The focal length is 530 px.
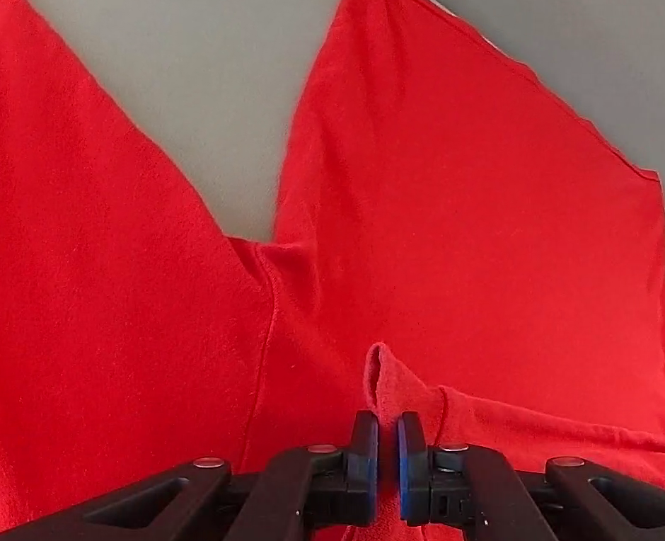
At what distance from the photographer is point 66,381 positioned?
14.4cm

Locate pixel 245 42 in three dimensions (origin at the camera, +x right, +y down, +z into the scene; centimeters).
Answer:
(-5.5, -13.7, 29.4)

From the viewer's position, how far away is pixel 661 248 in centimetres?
44.1

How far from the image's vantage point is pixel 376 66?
0.342m

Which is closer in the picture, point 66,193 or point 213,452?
point 213,452

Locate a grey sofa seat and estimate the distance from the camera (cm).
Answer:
(192, 49), 27.0 cm

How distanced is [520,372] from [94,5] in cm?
31.9

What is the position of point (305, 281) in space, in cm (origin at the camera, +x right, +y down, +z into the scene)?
(-1.1, 0.4, 20.9)

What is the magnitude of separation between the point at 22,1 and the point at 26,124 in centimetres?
9.1

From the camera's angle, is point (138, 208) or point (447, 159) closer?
point (138, 208)

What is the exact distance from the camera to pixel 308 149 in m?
0.265

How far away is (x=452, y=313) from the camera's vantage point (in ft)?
0.878

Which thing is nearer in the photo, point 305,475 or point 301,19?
point 305,475

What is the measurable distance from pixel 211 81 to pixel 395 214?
0.125m

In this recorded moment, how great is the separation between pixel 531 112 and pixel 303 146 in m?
0.261

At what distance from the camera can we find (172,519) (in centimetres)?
7.3

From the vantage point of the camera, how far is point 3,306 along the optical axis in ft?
0.474

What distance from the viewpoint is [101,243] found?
0.176 meters
